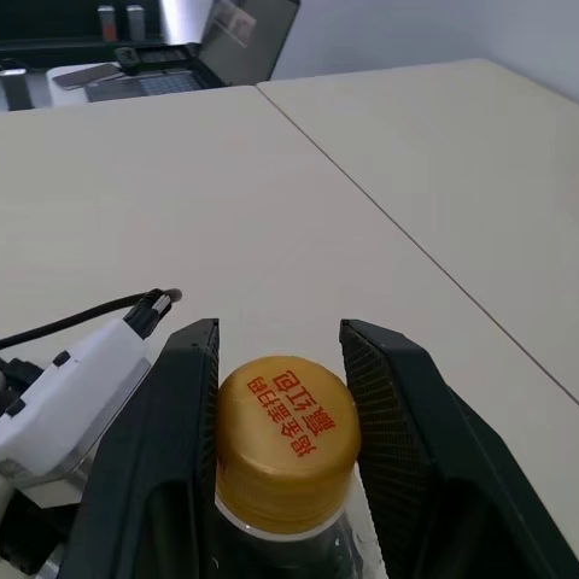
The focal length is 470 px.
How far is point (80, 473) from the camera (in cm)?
13.2
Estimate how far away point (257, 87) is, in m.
0.593
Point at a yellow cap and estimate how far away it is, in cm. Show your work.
Position in the image: (287, 431)
Opposite edges: (288, 356), (288, 533)
Size in pixels = 533 - 356 = 177 px
Real size ≈ 3.1 cm
Distance from the camera = focal length · real size / size in pixels = 470 · 3.1 / 177 = 8.2 cm
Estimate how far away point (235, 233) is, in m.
0.379
